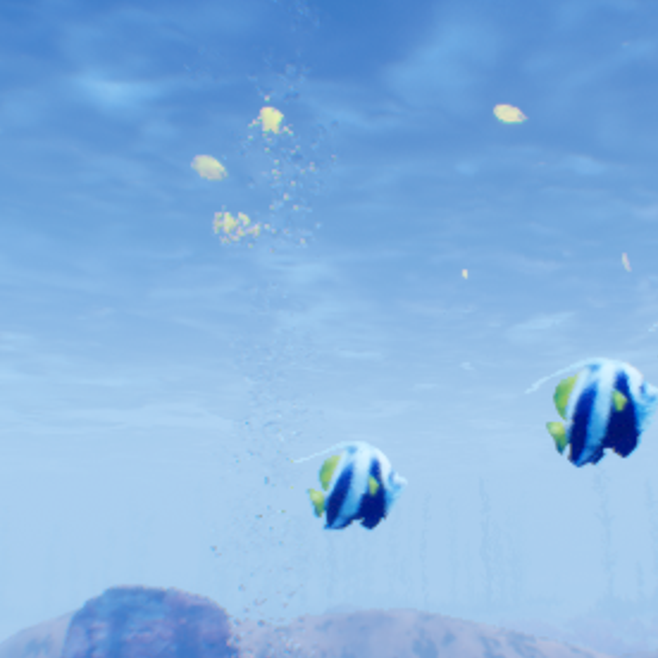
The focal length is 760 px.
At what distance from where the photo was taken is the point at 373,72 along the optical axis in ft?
47.2

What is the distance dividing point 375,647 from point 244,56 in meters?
10.1

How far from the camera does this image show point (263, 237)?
72.3 ft

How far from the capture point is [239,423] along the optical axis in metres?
55.1

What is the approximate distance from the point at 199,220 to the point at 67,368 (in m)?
19.7

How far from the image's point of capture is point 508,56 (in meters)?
13.6

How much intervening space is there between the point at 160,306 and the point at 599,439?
1003 inches

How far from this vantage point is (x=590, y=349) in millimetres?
33616

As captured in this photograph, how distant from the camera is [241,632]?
1192 centimetres

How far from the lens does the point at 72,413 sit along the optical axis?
50.8m

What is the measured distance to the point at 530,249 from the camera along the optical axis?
22148 mm

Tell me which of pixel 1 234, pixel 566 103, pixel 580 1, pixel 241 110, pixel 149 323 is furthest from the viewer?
pixel 149 323

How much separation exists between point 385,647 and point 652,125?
38.0 feet

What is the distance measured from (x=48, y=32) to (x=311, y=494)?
11.5 m

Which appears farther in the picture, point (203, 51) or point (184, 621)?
point (203, 51)

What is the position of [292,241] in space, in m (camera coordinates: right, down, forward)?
(-0.83, -2.32, 22.28)

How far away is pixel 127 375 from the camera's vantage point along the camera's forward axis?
39.7 meters

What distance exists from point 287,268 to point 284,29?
1134cm

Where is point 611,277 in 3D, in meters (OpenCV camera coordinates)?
(9.39, -1.70, 24.29)

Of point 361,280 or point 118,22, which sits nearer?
point 118,22

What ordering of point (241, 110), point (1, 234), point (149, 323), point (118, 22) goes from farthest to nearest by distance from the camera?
point (149, 323) > point (1, 234) > point (241, 110) > point (118, 22)

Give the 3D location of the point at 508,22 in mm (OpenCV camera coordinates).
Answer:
(3034, -4955, 12782)

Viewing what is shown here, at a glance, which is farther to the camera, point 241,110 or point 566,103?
point 241,110
